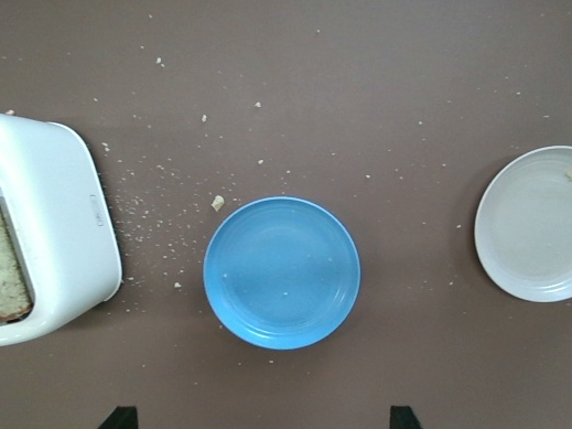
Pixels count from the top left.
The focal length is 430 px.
<question>Does the distance from the fingertips to the toaster, in a straight line, come to at most 76 centimetres? Answer yes or no.</question>
<answer>Yes</answer>
<question>Would the gripper's fingertips be past the blue plate @ (282,263) after a 30 centimetres push forward? Answer yes or no.</question>
<answer>No</answer>
<question>For a robot that picked up the toaster, which way would it carry it to reach the blue plate @ (282,263), left or right in the frame?</question>
<answer>Right</answer>
<question>Should the gripper go up or down in the frame to retreat from the blue plate @ (282,263)?</question>
<answer>Down</answer>
